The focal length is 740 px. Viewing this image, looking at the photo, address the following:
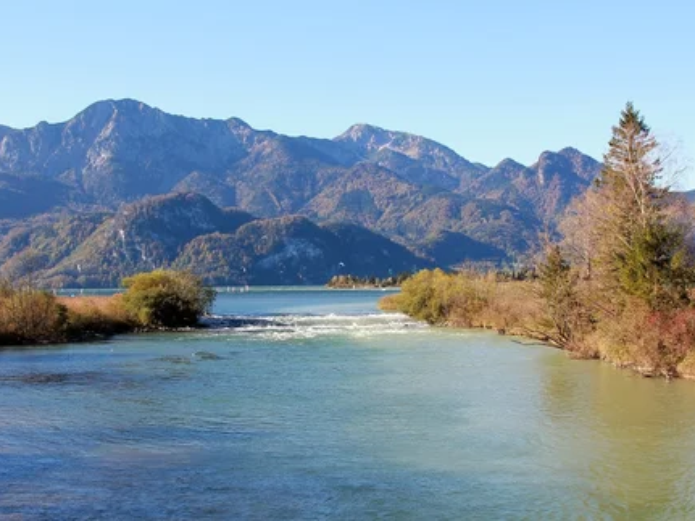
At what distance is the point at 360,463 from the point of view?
20346 millimetres

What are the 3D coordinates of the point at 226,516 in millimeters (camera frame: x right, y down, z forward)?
(-2552, 5426, 15842)

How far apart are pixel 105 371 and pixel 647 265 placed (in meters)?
29.8

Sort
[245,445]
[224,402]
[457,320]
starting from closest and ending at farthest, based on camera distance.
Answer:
[245,445], [224,402], [457,320]

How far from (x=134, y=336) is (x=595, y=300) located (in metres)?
42.1

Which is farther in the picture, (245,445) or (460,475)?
(245,445)

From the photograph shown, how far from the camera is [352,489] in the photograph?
58.8 ft

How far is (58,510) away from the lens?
639 inches

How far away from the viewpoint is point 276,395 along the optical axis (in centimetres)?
3243

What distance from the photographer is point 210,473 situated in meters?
19.3

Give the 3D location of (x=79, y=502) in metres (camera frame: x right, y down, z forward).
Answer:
(-5.97, 5.40, 16.85)

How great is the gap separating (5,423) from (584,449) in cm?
1933

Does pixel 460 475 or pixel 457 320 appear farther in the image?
pixel 457 320

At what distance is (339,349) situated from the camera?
53785 mm

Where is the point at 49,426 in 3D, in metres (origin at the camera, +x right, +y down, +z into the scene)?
(-10.13, 5.65, 25.71)

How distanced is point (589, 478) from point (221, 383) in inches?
856

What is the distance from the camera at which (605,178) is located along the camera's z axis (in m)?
53.5

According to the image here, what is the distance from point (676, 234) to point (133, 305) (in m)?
53.9

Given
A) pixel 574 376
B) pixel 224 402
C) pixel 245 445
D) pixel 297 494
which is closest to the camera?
pixel 297 494

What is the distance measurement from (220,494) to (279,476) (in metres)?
2.01

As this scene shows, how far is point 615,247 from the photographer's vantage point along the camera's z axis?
4321cm

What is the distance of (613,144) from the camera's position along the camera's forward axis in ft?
165

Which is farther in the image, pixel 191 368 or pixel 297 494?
pixel 191 368
